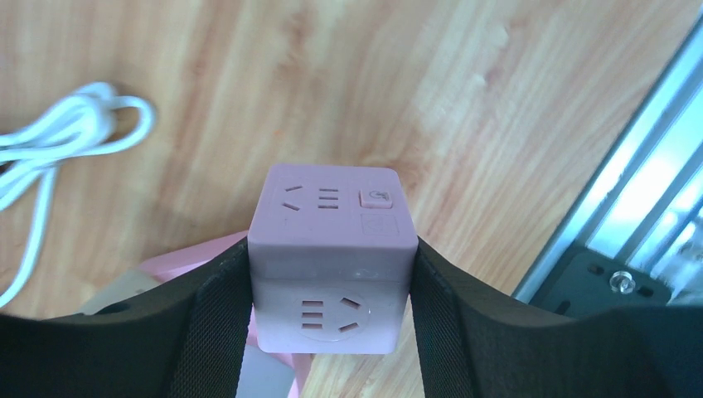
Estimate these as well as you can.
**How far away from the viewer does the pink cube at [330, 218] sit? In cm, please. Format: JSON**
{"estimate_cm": 13.0}

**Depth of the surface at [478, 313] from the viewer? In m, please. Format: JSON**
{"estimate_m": 0.071}

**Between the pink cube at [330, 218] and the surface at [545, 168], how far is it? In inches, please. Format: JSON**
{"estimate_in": 6.4}

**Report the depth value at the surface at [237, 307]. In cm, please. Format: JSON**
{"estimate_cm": 11.7}

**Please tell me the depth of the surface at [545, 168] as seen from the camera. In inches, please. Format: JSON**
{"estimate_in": 8.8}

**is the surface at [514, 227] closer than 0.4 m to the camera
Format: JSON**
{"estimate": true}

